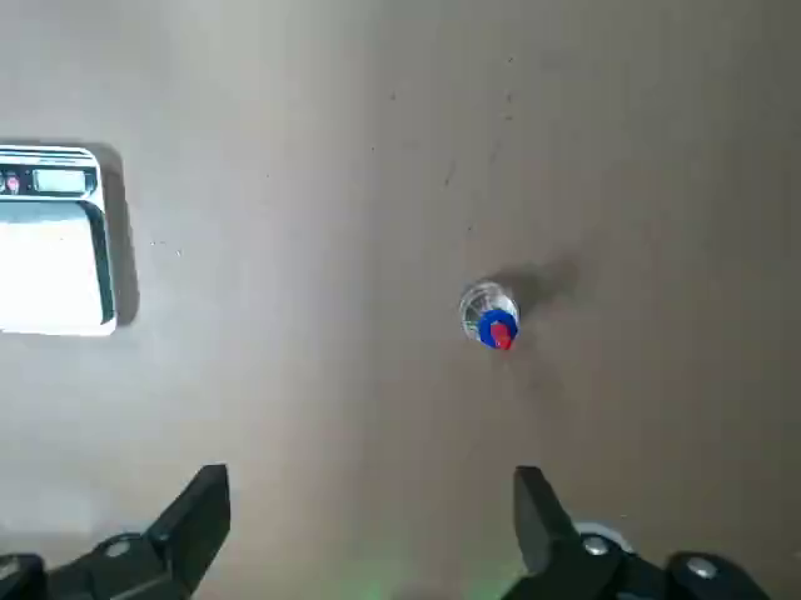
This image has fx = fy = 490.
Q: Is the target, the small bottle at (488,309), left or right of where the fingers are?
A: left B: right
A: B
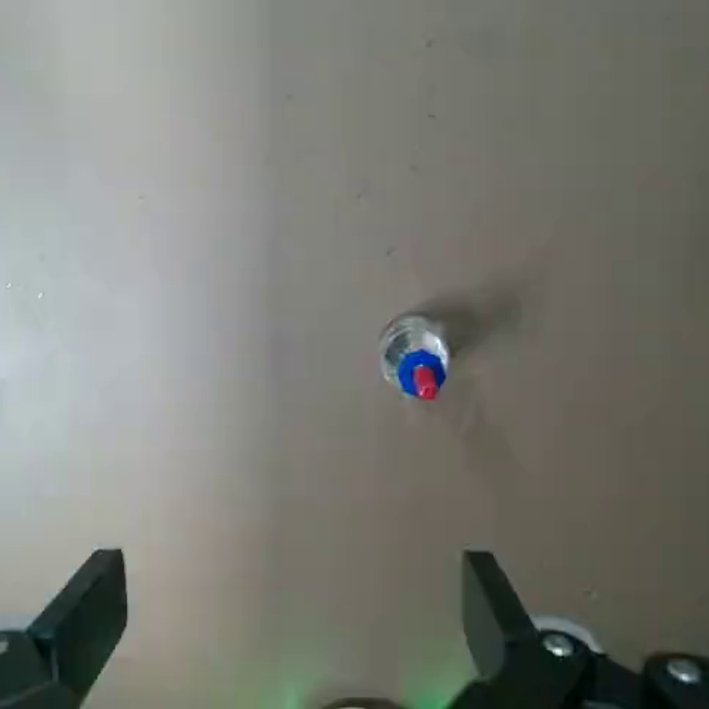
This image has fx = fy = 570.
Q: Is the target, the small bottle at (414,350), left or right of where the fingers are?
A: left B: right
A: B
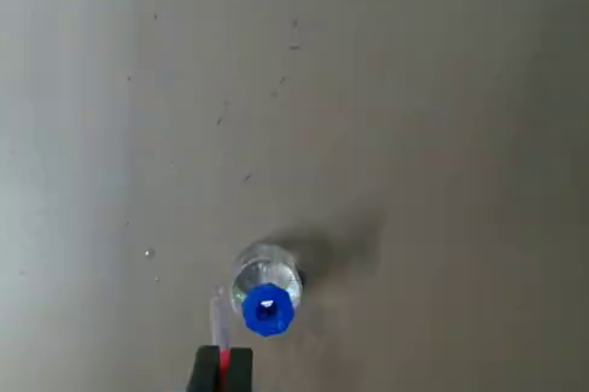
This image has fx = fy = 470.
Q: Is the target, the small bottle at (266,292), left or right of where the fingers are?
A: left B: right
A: B
